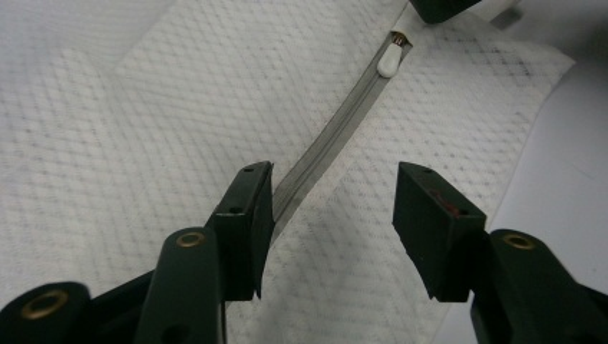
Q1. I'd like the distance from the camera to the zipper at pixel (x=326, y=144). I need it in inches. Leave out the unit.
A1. 6

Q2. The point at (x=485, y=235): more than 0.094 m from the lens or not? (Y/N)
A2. N.

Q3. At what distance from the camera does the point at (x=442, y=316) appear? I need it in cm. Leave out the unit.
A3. 13

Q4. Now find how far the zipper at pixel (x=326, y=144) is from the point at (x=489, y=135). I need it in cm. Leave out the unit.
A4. 8

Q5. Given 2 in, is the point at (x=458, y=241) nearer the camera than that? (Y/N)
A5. N.

